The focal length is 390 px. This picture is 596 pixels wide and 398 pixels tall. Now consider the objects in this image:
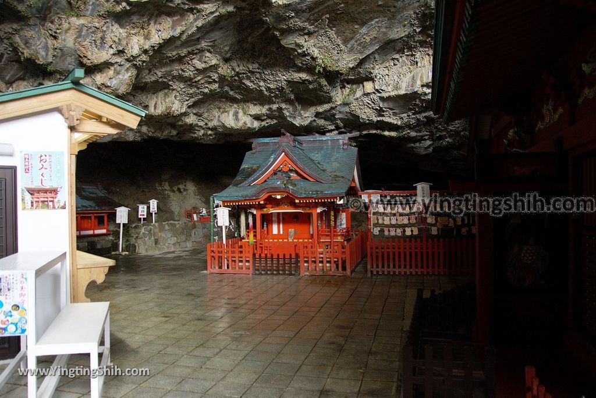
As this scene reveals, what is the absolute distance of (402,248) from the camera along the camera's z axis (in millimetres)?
12016

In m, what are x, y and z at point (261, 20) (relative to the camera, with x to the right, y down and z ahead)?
(-1.22, -5.99, 13.09)

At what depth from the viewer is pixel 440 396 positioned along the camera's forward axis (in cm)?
356

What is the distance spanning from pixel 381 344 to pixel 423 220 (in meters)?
6.99

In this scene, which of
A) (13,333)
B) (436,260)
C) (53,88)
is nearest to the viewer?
(13,333)

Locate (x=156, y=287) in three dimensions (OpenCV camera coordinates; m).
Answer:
(-3.88, 2.43, 10.73)

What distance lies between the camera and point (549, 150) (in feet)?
17.9

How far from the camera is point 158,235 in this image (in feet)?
64.5

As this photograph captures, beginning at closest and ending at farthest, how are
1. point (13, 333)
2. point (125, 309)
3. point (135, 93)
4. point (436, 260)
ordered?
point (13, 333) < point (125, 309) < point (436, 260) < point (135, 93)

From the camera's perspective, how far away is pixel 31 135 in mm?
5207

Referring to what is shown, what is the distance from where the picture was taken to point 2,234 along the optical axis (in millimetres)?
5070

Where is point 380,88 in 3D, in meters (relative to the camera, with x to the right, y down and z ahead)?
(3.31, -4.43, 15.64)

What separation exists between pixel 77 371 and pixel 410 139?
17.0 meters

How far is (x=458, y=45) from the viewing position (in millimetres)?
3898

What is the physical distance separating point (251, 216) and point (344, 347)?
10405 mm

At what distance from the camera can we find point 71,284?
17.6 ft

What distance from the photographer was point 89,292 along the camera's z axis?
397 inches

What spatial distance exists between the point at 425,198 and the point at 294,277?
15.8 feet

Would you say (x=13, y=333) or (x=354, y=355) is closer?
(x=13, y=333)

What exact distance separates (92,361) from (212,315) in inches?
164

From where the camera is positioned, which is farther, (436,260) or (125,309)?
(436,260)

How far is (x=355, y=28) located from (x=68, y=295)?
12.2 m

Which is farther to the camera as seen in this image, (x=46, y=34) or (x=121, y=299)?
(x=46, y=34)
